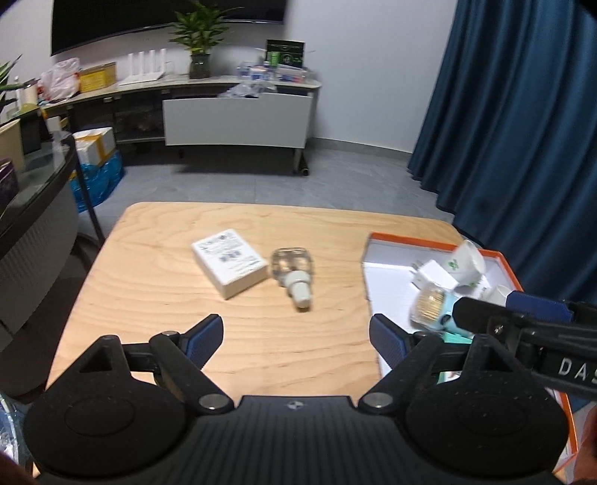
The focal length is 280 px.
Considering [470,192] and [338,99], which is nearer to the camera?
[470,192]

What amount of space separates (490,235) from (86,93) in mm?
2072

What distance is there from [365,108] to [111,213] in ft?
4.694

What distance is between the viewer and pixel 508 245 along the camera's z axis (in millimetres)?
892

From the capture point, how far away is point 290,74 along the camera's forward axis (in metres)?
1.091

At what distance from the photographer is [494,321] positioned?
4.08 inches

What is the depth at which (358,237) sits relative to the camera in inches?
15.79

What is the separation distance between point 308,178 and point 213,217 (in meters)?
0.985

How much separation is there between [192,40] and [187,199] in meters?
0.748

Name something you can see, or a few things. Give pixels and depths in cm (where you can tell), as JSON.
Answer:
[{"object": "small white-and-tan box", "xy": [230, 263], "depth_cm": 29.6}, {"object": "blue curtain", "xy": [522, 131]}, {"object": "wooden table", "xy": [149, 291], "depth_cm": 28.3}, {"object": "white media cabinet", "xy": [239, 119], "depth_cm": 99.4}, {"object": "white cap", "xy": [293, 274], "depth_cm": 29.6}, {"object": "teal pack", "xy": [429, 310], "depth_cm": 26.8}]

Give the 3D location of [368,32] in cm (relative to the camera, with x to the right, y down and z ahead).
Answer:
(37.7, -118.2, 108.9)

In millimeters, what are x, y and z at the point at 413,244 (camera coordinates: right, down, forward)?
(149, -15, 337)

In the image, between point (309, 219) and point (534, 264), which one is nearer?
point (309, 219)

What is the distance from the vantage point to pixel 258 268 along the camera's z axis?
299mm

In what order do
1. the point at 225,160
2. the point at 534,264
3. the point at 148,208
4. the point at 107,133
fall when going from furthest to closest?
the point at 225,160, the point at 107,133, the point at 534,264, the point at 148,208

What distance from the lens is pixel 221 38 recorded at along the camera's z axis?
3.215ft

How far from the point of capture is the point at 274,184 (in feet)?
4.033

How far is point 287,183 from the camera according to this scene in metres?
1.252
